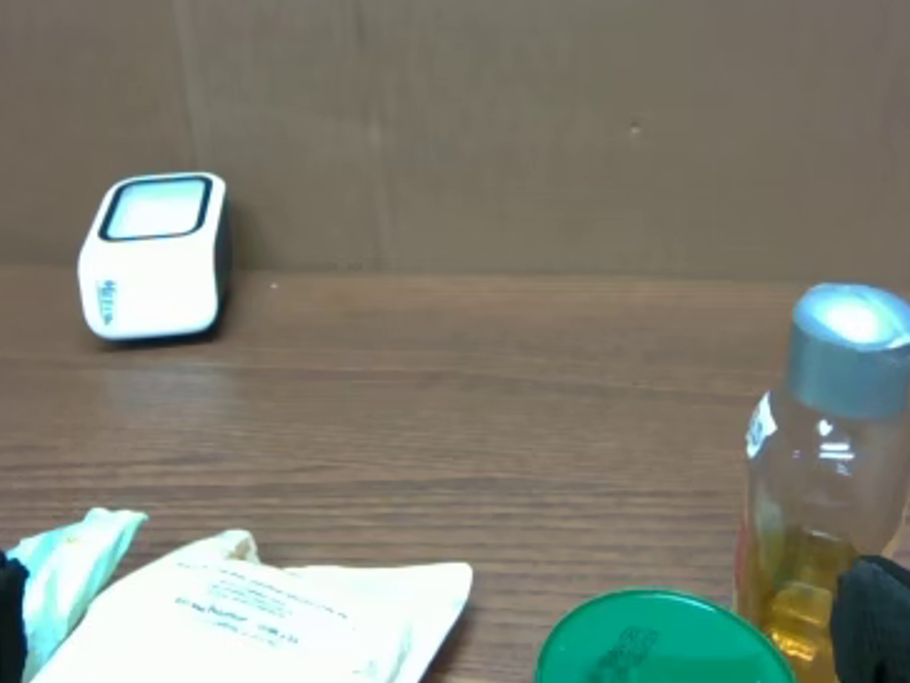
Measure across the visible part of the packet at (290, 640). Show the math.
Actual span ~ 13.1 cm
Edges: (66, 640), (441, 640)
Span in the image = 441 - 66 = 375 px
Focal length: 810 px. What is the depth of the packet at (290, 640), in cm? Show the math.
Depth = focal length * actual span / span in the image = 810 * 13.1 / 375 = 28.3 cm
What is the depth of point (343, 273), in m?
0.659
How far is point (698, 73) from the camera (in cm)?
55.5
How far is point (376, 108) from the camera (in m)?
0.606
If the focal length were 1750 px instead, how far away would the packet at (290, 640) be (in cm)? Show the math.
Depth = focal length * actual span / span in the image = 1750 * 13.1 / 375 = 61.1 cm
